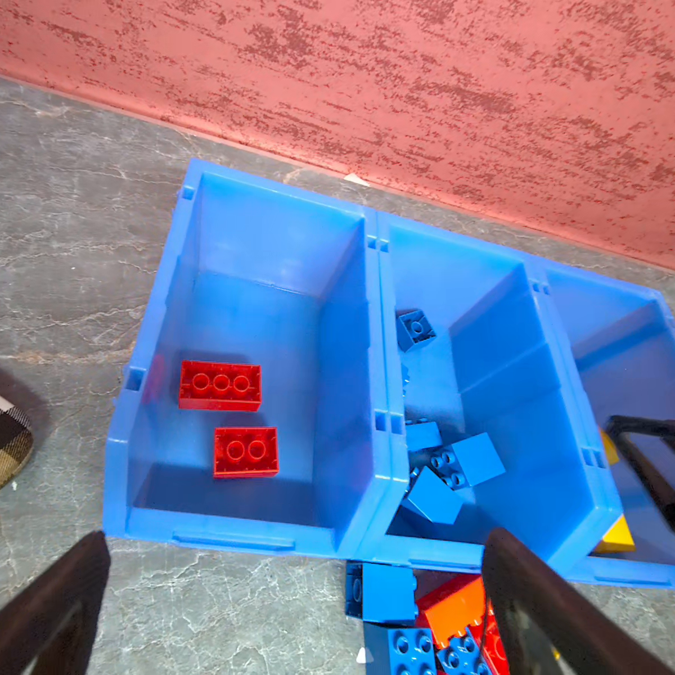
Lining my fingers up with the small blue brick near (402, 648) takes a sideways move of 6.9 centimetres to the right.
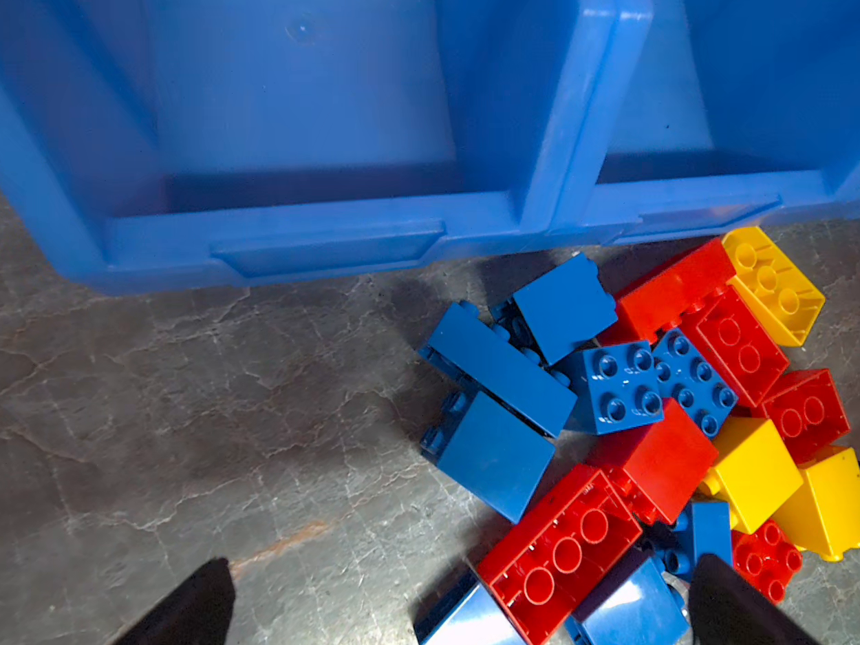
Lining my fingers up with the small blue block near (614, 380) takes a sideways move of 6.2 centimetres to the right.
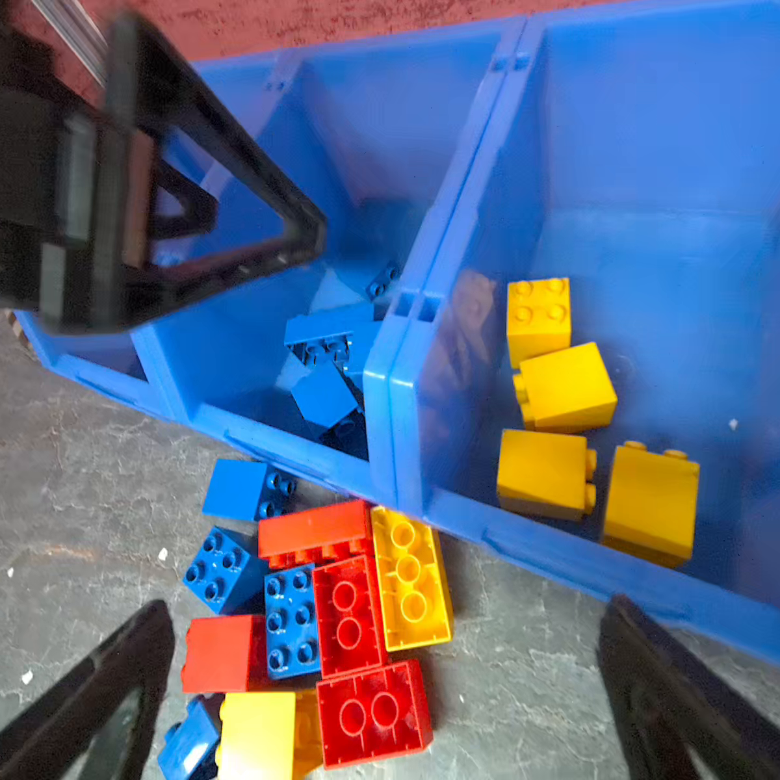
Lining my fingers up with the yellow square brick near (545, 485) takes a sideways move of 7.5 centimetres to the right.
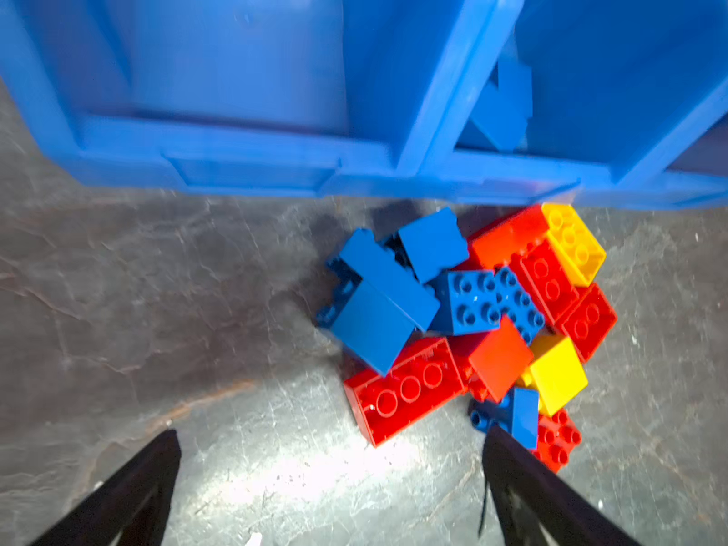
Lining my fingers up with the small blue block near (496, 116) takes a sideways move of 10.7 centimetres to the right.
